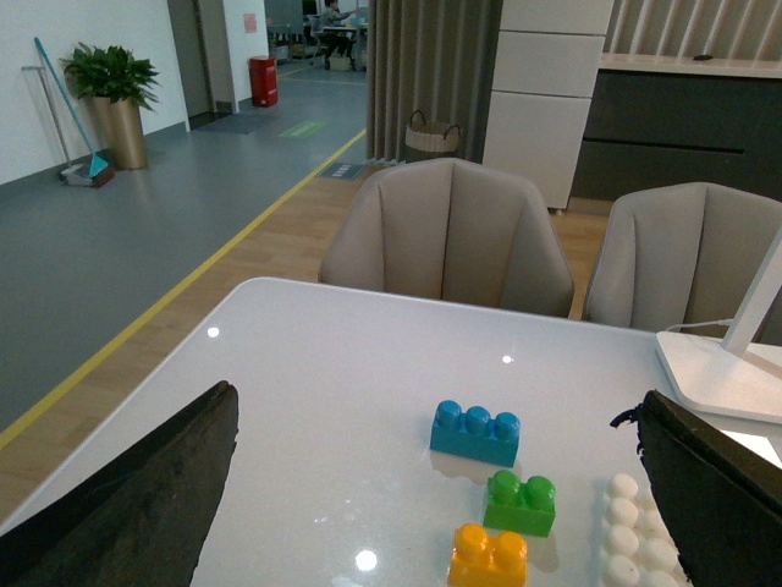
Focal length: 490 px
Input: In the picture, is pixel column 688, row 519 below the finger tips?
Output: Yes.
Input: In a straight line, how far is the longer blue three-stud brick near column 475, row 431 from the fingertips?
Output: The fingertips are 43.8 cm from the longer blue three-stud brick near column 475, row 431.
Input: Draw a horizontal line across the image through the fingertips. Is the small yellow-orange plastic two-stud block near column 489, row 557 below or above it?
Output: In the image, the small yellow-orange plastic two-stud block near column 489, row 557 is below the fingertips.
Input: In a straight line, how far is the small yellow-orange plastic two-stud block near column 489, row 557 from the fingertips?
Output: The fingertips are 35.2 cm from the small yellow-orange plastic two-stud block near column 489, row 557.
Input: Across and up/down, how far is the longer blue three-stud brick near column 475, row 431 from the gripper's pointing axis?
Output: To center the longer blue three-stud brick near column 475, row 431 on the tool axis, the gripper moves 8.3 cm right and 30.8 cm down.
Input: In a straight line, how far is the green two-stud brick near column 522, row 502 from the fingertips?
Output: The fingertips are 39.8 cm from the green two-stud brick near column 522, row 502.
